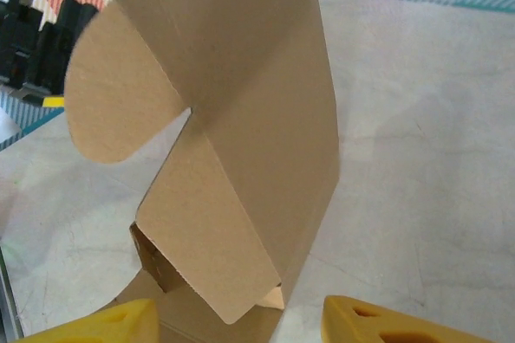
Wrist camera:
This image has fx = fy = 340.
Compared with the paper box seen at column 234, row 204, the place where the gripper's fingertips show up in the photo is lower.
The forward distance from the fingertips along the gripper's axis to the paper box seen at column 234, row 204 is 3.3 inches.
